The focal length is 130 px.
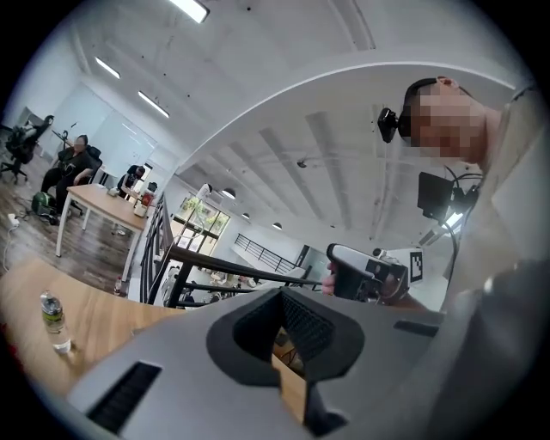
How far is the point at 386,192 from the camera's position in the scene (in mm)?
2318

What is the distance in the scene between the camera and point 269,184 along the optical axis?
4938 mm

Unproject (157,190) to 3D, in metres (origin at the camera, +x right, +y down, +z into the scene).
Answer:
(-4.461, -1.207, 3.797)

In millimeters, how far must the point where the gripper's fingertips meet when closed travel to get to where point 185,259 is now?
843

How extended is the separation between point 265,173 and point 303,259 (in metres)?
4.311

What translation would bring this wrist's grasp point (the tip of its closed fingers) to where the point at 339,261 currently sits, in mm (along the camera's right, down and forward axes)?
(90, 8, 77)

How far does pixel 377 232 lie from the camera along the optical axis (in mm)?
3959

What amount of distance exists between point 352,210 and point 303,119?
3232mm

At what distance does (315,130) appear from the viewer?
2.107 m

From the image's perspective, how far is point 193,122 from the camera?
3.049 metres

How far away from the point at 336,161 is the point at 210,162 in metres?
5.230

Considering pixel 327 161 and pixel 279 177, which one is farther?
pixel 279 177

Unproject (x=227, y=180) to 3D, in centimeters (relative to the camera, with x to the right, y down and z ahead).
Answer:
(-253.3, -213.3, 625.6)

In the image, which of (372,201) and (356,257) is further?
(372,201)

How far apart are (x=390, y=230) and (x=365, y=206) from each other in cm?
150.0

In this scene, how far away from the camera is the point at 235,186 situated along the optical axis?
653.8 centimetres

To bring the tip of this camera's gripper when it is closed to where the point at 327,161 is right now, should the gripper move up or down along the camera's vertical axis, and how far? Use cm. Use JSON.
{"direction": "up", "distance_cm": 144.8}

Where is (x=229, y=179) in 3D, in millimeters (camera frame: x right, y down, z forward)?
(-2281, -2109, 5950)

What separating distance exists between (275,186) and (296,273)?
3514mm

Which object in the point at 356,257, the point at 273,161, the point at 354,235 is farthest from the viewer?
the point at 354,235

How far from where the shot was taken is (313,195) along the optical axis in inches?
181.04

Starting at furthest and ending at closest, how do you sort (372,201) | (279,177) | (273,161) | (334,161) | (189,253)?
(279,177) → (273,161) → (372,201) → (334,161) → (189,253)

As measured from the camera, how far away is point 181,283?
711 mm

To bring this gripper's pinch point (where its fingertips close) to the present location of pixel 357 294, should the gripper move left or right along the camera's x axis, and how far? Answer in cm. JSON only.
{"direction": "right", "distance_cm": 14.2}

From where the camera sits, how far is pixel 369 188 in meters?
2.725

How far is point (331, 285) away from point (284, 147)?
3585 millimetres

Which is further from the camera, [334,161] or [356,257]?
[334,161]
